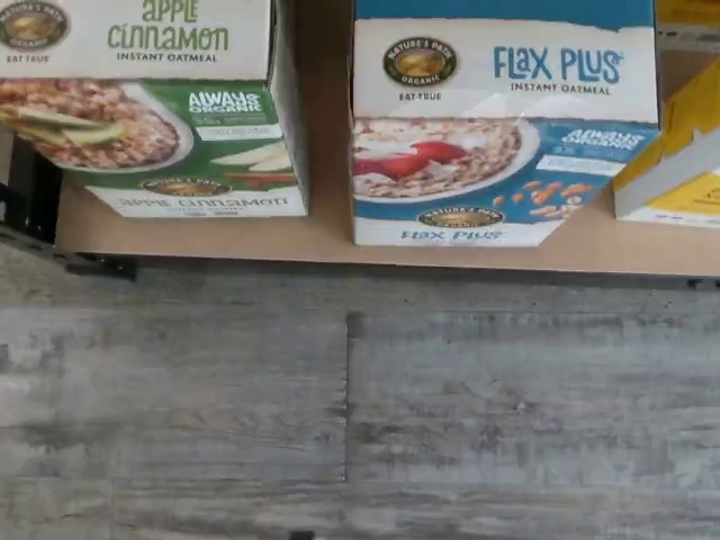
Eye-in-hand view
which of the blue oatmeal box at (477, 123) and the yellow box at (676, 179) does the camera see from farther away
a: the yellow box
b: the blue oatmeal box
a: the yellow box
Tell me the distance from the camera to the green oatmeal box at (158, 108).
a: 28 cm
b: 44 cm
a: 28 cm
